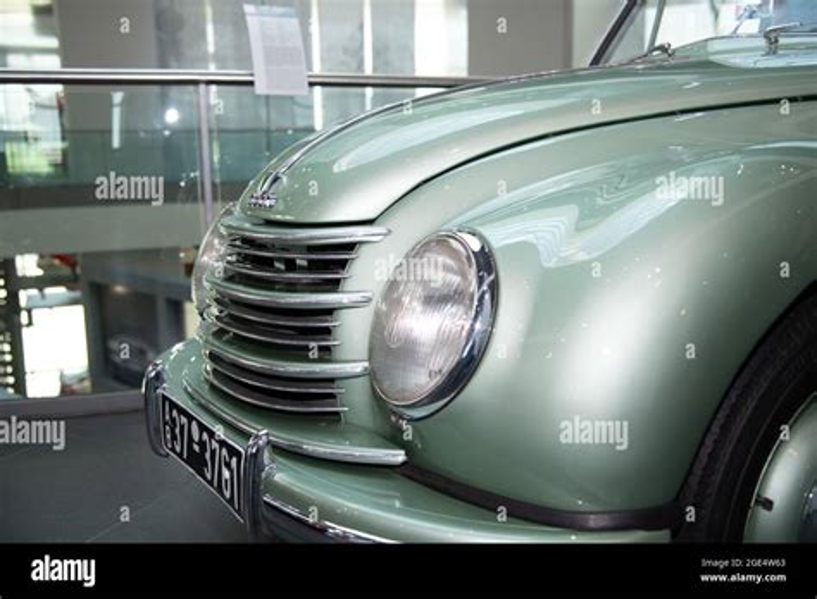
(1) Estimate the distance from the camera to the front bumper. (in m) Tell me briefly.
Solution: About 1.7 m.
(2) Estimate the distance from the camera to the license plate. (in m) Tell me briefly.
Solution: About 1.9 m.
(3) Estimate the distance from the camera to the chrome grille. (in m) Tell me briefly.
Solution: About 1.9 m.
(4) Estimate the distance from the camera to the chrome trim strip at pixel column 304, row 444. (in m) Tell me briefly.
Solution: About 1.8 m.
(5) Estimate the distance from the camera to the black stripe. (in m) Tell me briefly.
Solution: About 1.6 m.
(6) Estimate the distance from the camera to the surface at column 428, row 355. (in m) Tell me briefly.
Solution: About 1.7 m.
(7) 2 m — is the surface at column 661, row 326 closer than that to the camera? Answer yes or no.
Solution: yes
